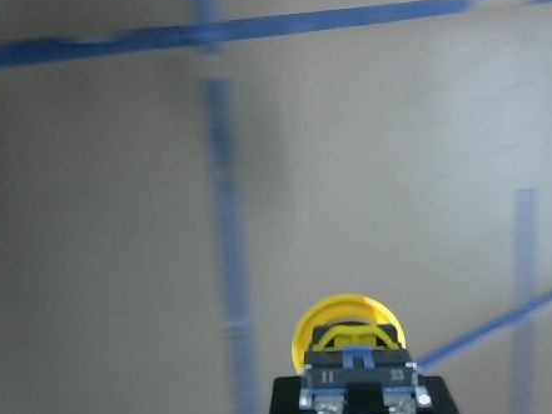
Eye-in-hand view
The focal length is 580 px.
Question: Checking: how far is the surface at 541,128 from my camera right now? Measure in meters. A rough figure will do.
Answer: 0.43 m or so.

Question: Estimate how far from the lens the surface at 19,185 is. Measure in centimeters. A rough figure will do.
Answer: It's 26 cm away.

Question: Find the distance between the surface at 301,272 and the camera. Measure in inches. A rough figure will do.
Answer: Estimated at 13 in.

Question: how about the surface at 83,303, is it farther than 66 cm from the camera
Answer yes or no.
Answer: no

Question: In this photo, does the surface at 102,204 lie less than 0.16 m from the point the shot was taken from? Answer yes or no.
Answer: no

